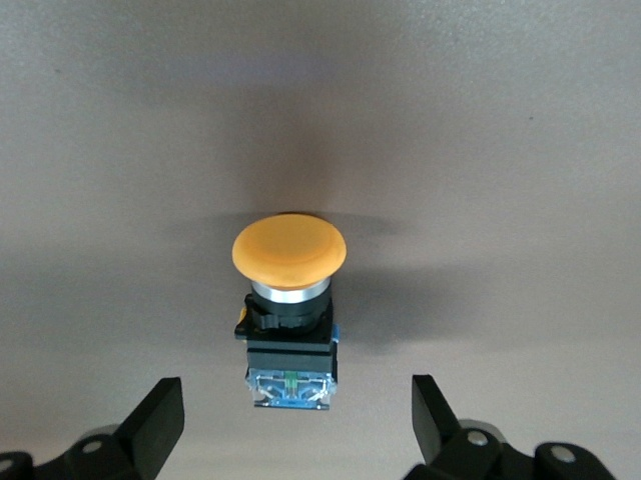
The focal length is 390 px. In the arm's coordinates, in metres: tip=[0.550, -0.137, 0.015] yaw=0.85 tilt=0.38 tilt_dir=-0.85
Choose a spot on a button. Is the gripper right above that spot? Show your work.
Button: pixel (288, 268)
Where the gripper would land: (297, 382)
Offset right in the picture ≈ 0.000 m
Offset up in the picture ≈ 0.060 m
Picture right, in the arm's axes = (cos(yaw), sin(yaw)) = (cos(0.85), sin(0.85)) = (0.660, 0.751)
Picture up, in the arm's axes = (-sin(yaw), cos(yaw)) = (-0.751, 0.660)
Move = offset right · picture right + offset up · picture up = 0.000 · (0.660, 0.751) + 0.060 · (-0.751, 0.660) = (-0.045, 0.040) m
Goal = tip + move = (0.550, -0.137) + (-0.045, 0.040) = (0.505, -0.097) m
Length of the move = √((-0.045)² + 0.040²) = 0.060 m
Lined up (within 0.02 m)? 0.060 ≥ 0.02, so no
